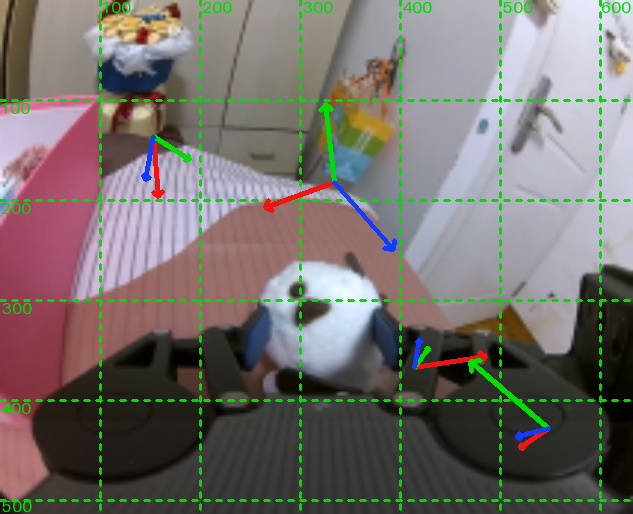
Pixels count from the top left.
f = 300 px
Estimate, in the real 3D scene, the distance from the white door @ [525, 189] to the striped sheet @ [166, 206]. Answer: 0.876 meters
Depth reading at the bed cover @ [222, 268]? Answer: 0.245 meters
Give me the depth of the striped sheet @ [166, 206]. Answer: 0.276 meters
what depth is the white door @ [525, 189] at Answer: 0.696 meters
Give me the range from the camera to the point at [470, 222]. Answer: 0.702 meters
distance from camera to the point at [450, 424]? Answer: 0.047 meters
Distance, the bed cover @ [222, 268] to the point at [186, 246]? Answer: 0.041 meters
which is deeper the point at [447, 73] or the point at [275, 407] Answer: The point at [447, 73]
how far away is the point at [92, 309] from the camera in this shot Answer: 0.166 meters
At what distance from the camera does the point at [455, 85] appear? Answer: 0.526 meters
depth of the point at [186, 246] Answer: 0.249 meters
